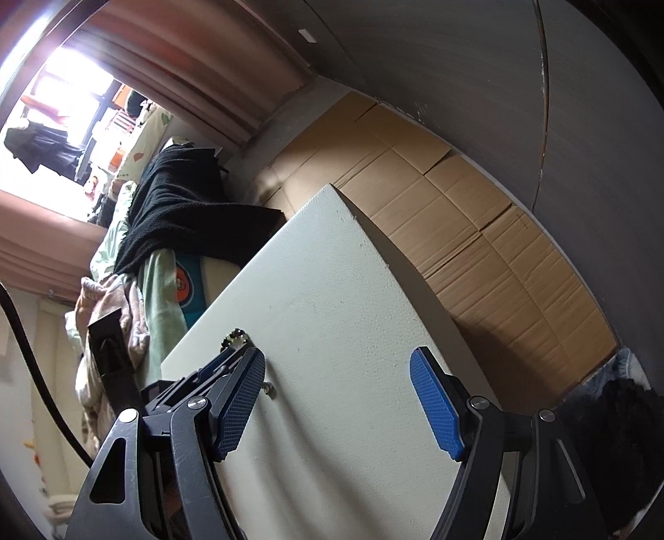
Prompt: how far is it point (175, 128) to point (332, 346)
Options: 62.7 inches | 38.2 inches
Response: 62.7 inches

Prompt: Compute the norm of the vector from point (305, 423) to point (409, 443).
Options: 3.7 inches | 6.7 inches
Response: 3.7 inches

Prompt: Would point (409, 443) be more than 10 inches from the camera in this shot?
Options: No | Yes
Response: No

Prompt: Give me the depth of point (429, 284).
Options: 23.6 inches | 12.1 inches
Response: 23.6 inches

Prompt: How much extra depth does point (250, 273) have over point (305, 423)?
Options: 1.9 inches | 1.1 inches | 3.2 inches
Response: 3.2 inches

Prompt: Point (175, 128) farther than point (262, 317) by?
Options: 16.7 inches | 31.8 inches
Response: 31.8 inches

Prompt: Measure point (262, 317) to point (250, 273), straight line.
Options: 1.1 inches | 3.3 inches | 1.5 inches | 2.2 inches
Response: 2.2 inches

